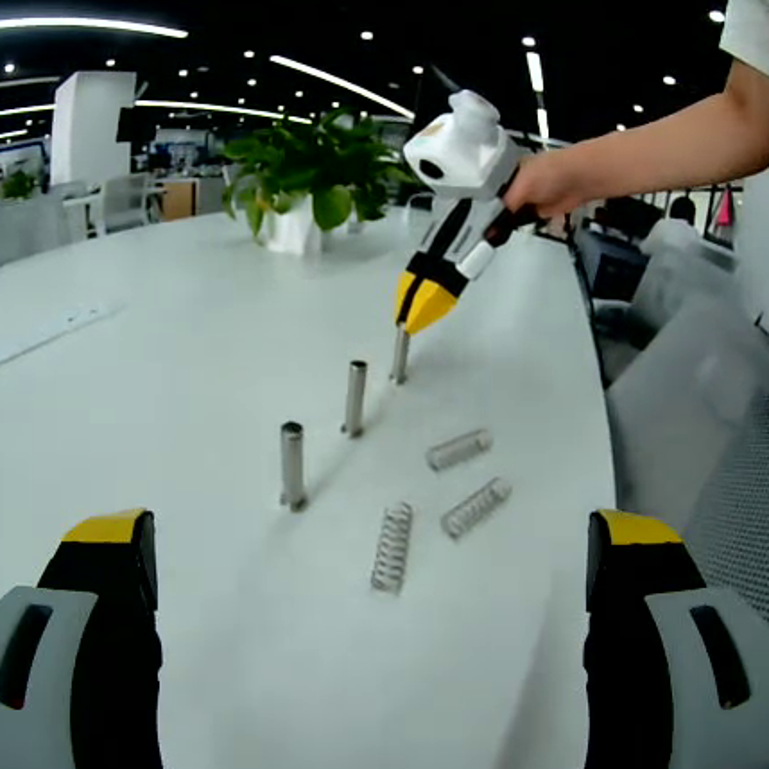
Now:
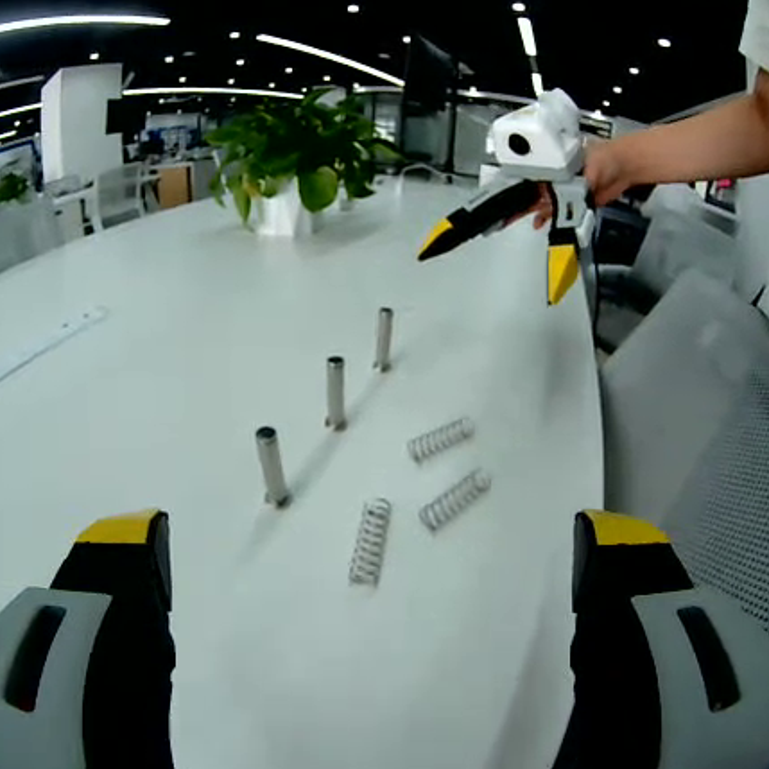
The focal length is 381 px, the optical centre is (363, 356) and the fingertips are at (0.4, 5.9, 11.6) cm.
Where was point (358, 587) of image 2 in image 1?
[379, 591]
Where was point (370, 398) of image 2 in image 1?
[386, 409]
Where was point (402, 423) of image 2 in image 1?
[419, 433]
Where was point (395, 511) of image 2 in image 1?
[416, 517]
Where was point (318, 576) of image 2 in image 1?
[336, 578]
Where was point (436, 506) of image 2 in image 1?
[457, 513]
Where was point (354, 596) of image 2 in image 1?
[373, 598]
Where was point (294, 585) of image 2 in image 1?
[312, 587]
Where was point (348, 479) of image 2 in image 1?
[366, 485]
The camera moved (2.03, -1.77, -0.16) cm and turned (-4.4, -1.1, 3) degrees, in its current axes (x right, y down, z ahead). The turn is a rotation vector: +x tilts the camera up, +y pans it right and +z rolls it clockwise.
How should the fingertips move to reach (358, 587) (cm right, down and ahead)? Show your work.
Same point in image 1: (379, 591)
Lens distortion: too large to triangulate
Estimated depth ≈ 17.4 cm
Right of the camera ≈ -0.3 cm
Down from the camera ≈ 12.2 cm
Offset = (right, down, depth) - fingertips = (-0.3, 12.2, 17.4) - (0.4, 5.9, 11.6) = (-0.7, 6.3, 5.8) cm
If I closed now, would that point be between the fingertips? no
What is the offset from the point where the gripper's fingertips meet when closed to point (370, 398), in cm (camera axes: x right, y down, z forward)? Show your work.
Same point in image 1: (386, 409)
Lens distortion: small
Corrected for the turn = (386, 409) rotated by (4.4, 1.1, -3) degrees = (395, 378)
Parallax in x = 395 - 370 = 25 px
Pixels from centre = 395 - 363 = 32 px
Depth = (focal length · move right - pixels from centre · move ahead) / parallax = (381 · 2.03 - 32 · (-0.16)) / 25 = (773.43 - (-5.12)) / 25 = 778.55 / 25 = 31.1 cm
Right of the camera = (x - centre x) · depth / focal length = (370 - 363) · 31.1 / 381 = 0.6 cm
Down from the camera = (y - centre y) · depth / focal length = (398 - 356) · 31.1 / 381 = 3.4 cm
Offset = (right, down, depth) - fingertips = (0.6, 3.4, 31.1) - (0.4, 5.9, 11.6) = (0.2, -2.5, 19.5) cm
If I closed now, would that point be between the fingertips? no
